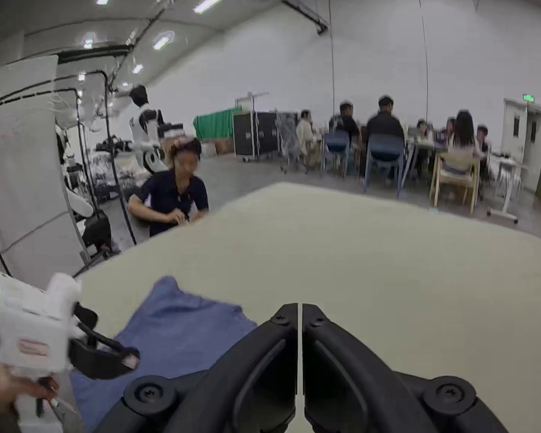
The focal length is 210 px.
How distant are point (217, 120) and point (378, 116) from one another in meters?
7.419

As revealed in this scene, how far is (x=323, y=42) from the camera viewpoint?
4742 millimetres

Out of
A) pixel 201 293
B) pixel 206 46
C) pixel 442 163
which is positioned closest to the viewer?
pixel 201 293

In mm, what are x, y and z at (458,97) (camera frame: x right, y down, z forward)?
(4283, -2863, 3148)

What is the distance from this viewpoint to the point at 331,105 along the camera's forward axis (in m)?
5.433

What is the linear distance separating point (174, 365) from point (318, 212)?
859 millimetres

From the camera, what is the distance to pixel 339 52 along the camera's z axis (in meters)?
4.625

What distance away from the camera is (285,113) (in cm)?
351.7

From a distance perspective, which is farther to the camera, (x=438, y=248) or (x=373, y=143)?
(x=373, y=143)

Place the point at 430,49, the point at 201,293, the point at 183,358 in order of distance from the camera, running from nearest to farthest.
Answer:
the point at 183,358
the point at 201,293
the point at 430,49

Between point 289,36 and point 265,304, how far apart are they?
763.4 centimetres

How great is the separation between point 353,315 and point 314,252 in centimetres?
29.0

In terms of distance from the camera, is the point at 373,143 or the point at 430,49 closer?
the point at 373,143

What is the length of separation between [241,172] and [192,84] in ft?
23.369

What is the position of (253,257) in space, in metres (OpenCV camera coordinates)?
(-0.059, 0.140, 0.722)

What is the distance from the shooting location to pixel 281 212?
1.063 m

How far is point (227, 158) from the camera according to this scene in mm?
6454

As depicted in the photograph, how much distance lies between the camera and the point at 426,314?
39.0 centimetres

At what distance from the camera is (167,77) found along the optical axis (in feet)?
26.407

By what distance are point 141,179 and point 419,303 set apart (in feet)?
11.490

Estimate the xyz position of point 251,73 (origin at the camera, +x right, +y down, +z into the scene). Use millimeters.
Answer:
(-842, -5164, 6721)

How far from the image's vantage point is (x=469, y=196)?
2131mm

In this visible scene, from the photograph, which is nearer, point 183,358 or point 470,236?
point 183,358
